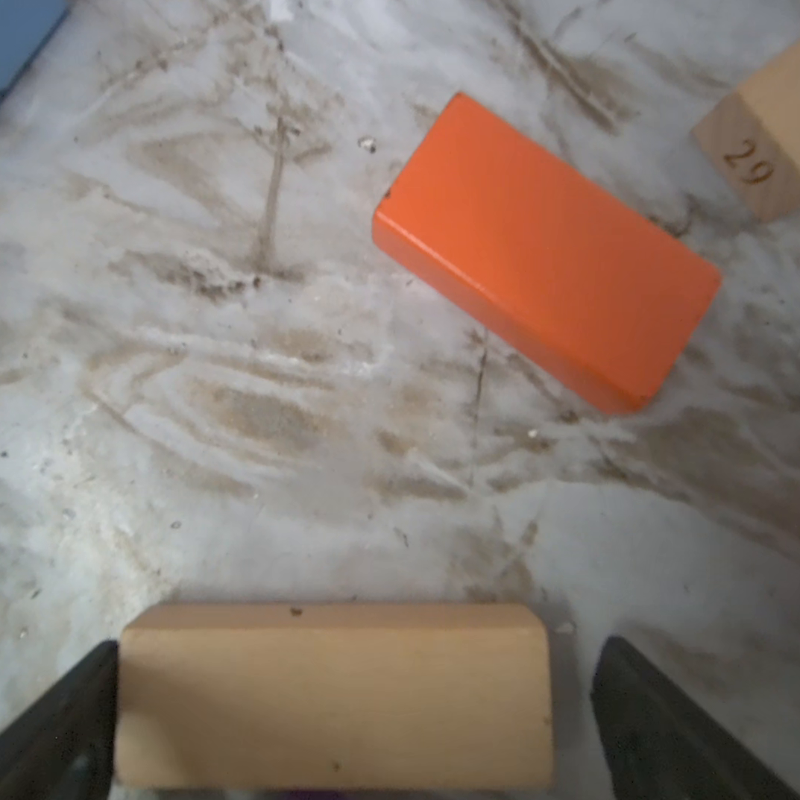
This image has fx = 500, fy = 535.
the tan oblong block @ 331,699 observed depth = 8.8 cm
